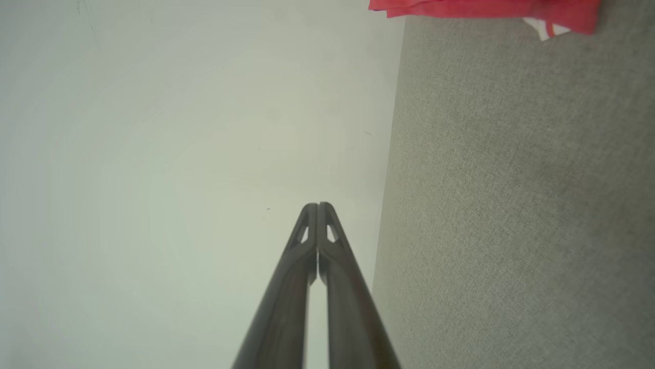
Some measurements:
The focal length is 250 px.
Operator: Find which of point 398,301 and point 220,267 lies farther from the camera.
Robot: point 220,267
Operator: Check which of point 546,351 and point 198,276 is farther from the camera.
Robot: point 198,276
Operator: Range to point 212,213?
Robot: about 495mm
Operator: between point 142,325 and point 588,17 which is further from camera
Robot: point 142,325
